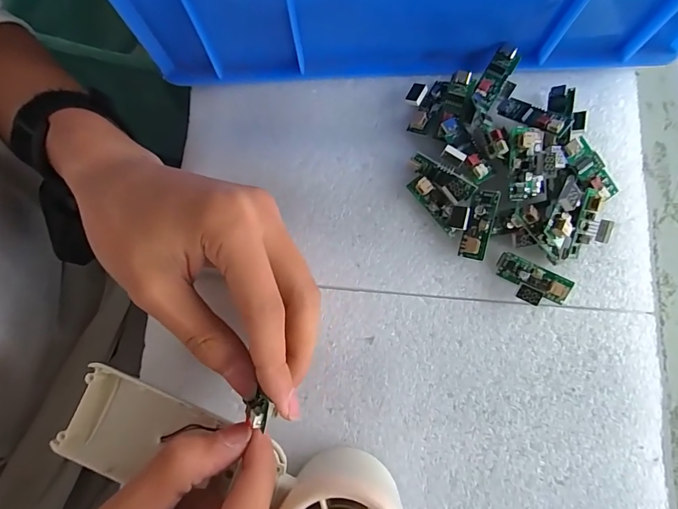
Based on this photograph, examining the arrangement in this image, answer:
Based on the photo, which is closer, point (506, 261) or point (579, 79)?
point (506, 261)

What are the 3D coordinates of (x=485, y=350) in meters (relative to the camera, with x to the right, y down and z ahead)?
(0.078, 0.051, 0.215)

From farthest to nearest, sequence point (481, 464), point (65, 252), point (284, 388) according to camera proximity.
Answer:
point (65, 252) > point (481, 464) > point (284, 388)

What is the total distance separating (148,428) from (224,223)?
115 mm

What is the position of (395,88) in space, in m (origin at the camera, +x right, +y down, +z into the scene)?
(0.035, -0.102, 0.248)

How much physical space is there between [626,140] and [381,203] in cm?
15.2

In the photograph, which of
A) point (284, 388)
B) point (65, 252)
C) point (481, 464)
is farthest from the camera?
point (65, 252)

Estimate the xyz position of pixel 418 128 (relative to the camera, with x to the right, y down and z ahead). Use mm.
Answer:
(47, -74, 238)

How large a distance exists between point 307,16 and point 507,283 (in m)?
0.178

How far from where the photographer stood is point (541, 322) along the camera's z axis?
21.7 cm

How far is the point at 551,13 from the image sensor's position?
0.211m

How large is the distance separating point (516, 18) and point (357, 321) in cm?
18.4

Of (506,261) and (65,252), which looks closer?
(506,261)

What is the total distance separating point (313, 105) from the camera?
24.7 centimetres

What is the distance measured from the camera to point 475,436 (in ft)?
0.684

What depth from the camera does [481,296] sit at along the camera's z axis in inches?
8.73

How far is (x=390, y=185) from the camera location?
235 mm

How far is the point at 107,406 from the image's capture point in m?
0.198

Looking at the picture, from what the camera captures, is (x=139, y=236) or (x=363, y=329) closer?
(x=139, y=236)

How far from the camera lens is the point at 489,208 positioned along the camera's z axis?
0.220 m

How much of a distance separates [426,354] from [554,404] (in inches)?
2.78

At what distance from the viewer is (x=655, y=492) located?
0.665 feet

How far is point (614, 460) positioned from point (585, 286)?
0.293 feet
